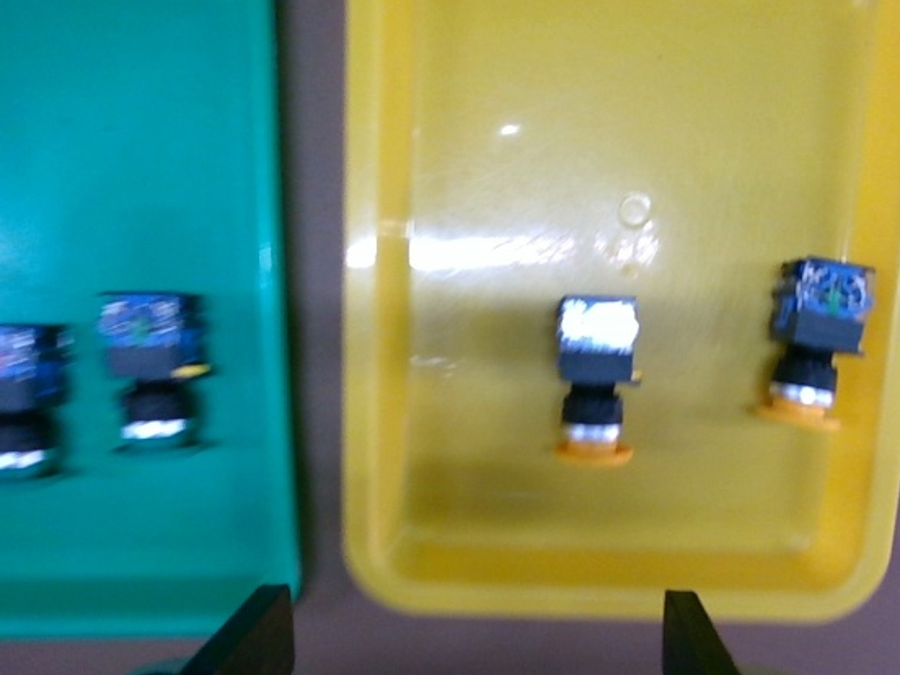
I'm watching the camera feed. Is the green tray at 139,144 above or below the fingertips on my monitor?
Above
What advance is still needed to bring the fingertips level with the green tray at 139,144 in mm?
153 millimeters
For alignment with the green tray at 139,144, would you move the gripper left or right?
Left
